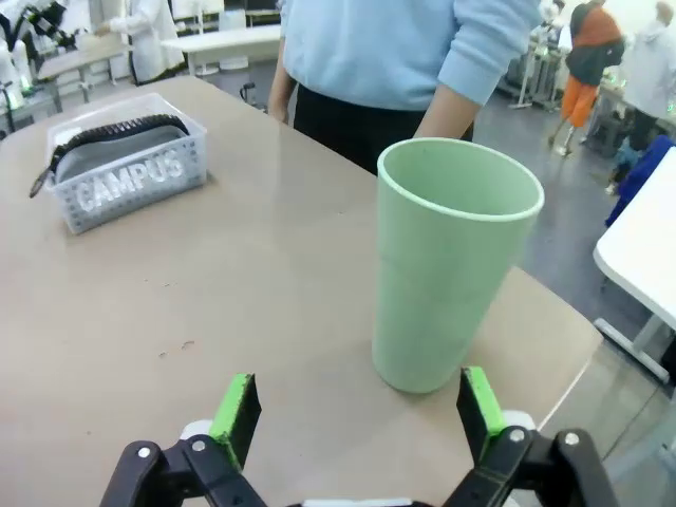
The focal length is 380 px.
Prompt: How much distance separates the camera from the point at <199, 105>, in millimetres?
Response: 748

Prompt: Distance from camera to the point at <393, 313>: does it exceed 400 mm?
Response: No.

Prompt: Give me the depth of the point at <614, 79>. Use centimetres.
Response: 310.4

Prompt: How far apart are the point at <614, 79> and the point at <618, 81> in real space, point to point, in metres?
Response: 0.062

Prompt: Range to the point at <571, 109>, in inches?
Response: 111.0

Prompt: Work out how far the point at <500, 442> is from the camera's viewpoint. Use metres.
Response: 0.086

